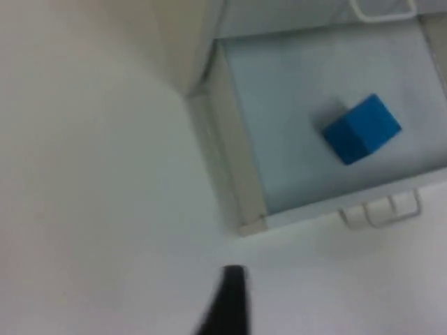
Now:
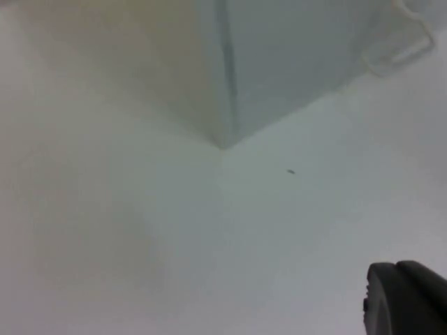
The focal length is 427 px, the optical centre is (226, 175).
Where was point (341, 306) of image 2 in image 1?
[254, 242]
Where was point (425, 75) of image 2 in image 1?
[356, 85]
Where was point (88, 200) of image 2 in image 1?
[49, 105]
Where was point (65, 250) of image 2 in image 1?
[15, 141]
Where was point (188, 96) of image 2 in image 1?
[163, 45]
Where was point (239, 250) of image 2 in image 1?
[178, 180]
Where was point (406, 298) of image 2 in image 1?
on the gripper
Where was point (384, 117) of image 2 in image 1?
[318, 107]
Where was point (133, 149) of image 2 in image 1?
[102, 73]
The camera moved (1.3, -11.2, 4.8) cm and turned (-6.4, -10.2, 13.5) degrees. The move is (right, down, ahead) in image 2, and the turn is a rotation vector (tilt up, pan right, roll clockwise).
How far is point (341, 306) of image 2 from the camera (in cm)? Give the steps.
In image 1: (254, 242)
Lens distortion: small
With the camera's turn undone = (254, 242) rotated by (6.4, 10.2, -13.5) degrees = (340, 178)
Shift in y = 178 - 306 = -128 px
Pixels from centre = 178 - 175 = 3 px
Depth = (focal length * move down - pixels from centre * move ahead) / shift = (427 * (-11.2) - 3 * 4.8) / (-128) = (-4782.4 - 14.4) / (-128) = -4796.8 / (-128) = 37.5 cm
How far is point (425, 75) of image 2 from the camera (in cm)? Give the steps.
In image 1: (356, 85)
Lens distortion: small
With the camera's turn undone = (356, 85) rotated by (6.4, 10.2, -13.5) degrees = (416, -15)
Shift in y = -15 - 75 = -90 px
Pixels from centre = -15 - 175 = -190 px
Depth = (focal length * move down - pixels from centre * move ahead) / shift = (427 * (-11.2) - (-190) * 4.8) / (-90) = (-4782.4 - (-912)) / (-90) = -3870.4 / (-90) = 43.0 cm
